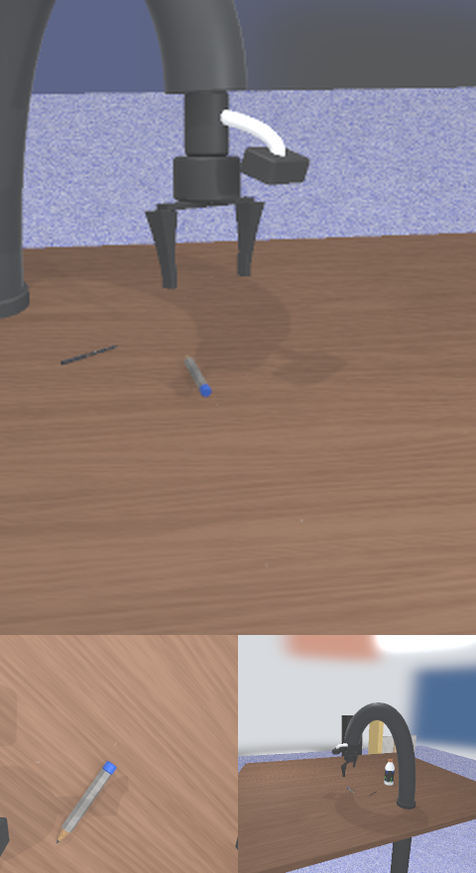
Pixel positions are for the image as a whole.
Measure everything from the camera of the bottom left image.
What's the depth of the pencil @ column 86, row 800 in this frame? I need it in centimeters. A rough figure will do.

21 centimeters

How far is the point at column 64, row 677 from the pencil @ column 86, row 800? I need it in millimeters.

104 millimeters

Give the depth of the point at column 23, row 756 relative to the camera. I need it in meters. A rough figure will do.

0.21 meters

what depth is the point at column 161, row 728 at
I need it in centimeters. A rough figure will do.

23 centimeters

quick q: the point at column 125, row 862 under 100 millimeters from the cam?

No

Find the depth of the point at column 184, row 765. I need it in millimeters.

243 millimeters

